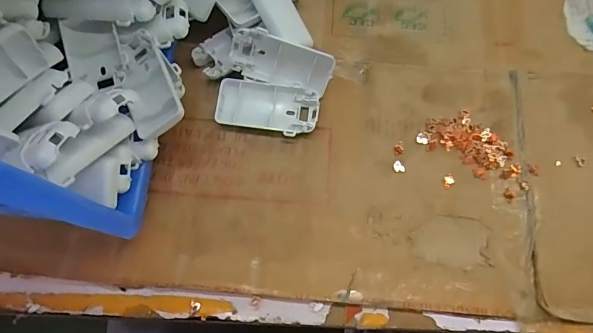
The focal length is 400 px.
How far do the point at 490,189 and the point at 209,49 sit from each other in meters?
0.30

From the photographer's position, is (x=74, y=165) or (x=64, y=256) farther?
(x=64, y=256)

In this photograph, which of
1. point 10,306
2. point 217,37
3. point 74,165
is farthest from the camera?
point 217,37

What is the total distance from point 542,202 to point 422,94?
0.480 feet

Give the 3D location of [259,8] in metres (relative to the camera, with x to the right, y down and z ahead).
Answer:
(-0.035, -0.150, 0.382)

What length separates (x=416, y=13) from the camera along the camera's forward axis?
16.75 inches

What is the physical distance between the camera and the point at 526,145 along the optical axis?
1.244 feet

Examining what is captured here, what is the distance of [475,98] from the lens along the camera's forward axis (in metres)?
0.39

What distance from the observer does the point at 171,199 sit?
0.37 metres

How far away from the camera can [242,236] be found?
1.160 feet

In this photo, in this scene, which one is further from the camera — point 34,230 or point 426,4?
point 426,4

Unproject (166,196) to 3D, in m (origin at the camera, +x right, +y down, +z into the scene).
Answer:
(-0.119, 0.027, 0.367)

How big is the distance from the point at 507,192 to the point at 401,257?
117mm

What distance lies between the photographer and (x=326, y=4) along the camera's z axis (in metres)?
0.43

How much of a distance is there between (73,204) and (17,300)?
0.481ft

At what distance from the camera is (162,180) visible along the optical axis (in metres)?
0.37

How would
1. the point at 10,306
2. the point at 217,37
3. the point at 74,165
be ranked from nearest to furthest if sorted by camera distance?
1. the point at 74,165
2. the point at 10,306
3. the point at 217,37

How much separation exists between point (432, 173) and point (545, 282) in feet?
0.43

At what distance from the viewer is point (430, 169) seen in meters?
0.38

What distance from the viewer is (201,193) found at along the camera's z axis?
0.37m

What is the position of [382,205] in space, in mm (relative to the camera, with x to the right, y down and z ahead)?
(78, 36, 365)

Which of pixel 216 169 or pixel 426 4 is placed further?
pixel 426 4

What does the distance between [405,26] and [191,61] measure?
0.734 feet
